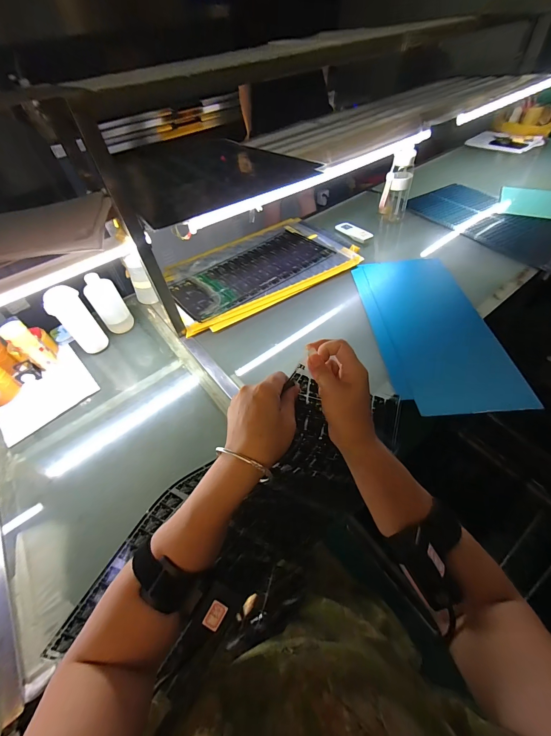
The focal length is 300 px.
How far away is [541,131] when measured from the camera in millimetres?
1522

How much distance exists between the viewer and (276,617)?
0.526m

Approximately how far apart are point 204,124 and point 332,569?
108.40 inches

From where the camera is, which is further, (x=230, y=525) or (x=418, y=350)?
(x=418, y=350)

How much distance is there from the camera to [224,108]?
2.226 metres

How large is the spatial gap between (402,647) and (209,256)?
1.156m

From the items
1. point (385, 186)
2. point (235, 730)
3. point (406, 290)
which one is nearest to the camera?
point (235, 730)

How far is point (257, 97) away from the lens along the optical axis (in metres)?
1.563

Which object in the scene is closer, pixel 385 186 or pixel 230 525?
pixel 230 525

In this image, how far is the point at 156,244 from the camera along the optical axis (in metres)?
1.898

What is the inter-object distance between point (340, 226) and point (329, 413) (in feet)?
3.232

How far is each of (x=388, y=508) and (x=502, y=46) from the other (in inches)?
92.12

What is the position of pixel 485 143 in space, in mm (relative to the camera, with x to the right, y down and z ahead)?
(1103, -1179, 1580)

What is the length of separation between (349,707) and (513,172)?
234.3 cm

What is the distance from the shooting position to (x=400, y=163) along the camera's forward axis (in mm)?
1004

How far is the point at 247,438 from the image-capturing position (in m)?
0.300

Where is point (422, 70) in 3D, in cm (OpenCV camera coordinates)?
(83.5, -168.8, 171.0)

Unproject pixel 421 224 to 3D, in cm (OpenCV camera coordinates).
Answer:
(60.7, -59.6, 125.0)

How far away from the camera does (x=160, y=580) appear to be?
0.268 meters

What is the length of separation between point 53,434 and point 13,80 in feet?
6.483

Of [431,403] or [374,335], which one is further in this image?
[374,335]

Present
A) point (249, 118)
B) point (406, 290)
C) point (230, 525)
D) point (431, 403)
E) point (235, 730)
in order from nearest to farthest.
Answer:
point (235, 730) < point (230, 525) < point (431, 403) < point (406, 290) < point (249, 118)

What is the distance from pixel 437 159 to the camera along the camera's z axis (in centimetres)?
165.2
